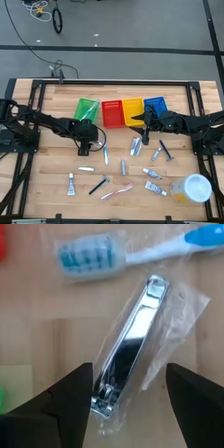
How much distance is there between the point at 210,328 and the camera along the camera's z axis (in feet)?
0.378

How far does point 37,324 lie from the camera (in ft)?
0.416

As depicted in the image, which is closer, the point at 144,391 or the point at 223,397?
the point at 223,397

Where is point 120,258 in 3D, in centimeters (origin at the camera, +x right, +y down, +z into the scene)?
(0.5, -4.0, 11.3)

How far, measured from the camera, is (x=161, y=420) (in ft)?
0.381

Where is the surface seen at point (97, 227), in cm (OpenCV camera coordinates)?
(-0.9, -6.3, 12.5)

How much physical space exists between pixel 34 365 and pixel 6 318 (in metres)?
0.034

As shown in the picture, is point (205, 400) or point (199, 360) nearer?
point (205, 400)

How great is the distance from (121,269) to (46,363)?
2.69 inches

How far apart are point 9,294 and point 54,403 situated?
0.090 meters

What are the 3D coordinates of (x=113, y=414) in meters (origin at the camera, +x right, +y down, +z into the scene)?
(0.001, 0.044, 0.119)

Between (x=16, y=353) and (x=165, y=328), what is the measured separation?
88 millimetres

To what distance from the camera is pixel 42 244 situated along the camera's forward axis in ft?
0.422

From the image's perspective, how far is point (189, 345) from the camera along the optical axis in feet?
0.381

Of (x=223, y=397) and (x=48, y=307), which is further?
(x=48, y=307)

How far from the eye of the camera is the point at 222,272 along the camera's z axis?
116mm

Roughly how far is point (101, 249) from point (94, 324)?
0.131 ft

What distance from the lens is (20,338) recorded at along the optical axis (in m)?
0.128

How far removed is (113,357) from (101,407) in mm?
28

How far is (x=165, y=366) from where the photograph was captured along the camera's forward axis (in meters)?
0.117

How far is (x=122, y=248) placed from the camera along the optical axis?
11.6cm
